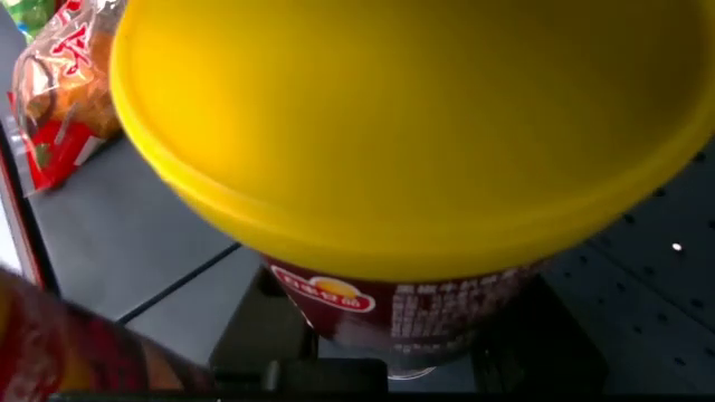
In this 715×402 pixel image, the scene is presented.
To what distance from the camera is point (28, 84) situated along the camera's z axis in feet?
1.034

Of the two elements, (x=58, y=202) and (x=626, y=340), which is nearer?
(x=626, y=340)

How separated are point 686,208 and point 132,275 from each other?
34.4 centimetres

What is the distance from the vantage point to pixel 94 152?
352mm

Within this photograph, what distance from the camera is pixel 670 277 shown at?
200 mm

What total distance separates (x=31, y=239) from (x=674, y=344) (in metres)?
0.461

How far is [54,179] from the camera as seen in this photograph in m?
0.328

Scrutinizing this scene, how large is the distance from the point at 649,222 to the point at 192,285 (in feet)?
0.949

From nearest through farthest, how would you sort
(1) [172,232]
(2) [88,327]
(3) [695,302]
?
1. (2) [88,327]
2. (3) [695,302]
3. (1) [172,232]

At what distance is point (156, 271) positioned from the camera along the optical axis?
28.0 centimetres

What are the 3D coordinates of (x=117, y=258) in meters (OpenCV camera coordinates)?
(-0.183, 0.043, 0.287)

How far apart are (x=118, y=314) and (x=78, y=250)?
7.3 cm

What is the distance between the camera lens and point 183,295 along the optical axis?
267mm

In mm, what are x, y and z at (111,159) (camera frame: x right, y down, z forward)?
(-231, -42, 352)

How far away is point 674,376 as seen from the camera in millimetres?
227

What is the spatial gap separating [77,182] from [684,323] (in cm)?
46.3

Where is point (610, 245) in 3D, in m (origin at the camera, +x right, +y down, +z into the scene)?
(0.153, 0.025, 0.219)

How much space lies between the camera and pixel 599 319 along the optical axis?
245 mm

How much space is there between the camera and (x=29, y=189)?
13.06 inches

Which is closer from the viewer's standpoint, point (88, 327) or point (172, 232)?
point (88, 327)

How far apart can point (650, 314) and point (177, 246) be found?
0.328 metres

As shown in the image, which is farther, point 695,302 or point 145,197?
point 145,197

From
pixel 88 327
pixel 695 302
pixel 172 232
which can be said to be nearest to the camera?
pixel 88 327
